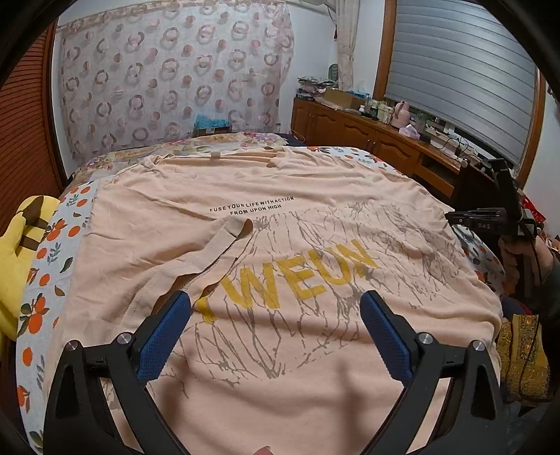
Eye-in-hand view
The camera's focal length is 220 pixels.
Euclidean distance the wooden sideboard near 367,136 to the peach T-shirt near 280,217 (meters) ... 1.459
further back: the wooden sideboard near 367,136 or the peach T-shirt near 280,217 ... wooden sideboard
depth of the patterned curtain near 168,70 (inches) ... 50.1
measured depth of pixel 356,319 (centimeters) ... 14.8
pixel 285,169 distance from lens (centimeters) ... 32.2
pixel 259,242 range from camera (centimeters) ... 20.4
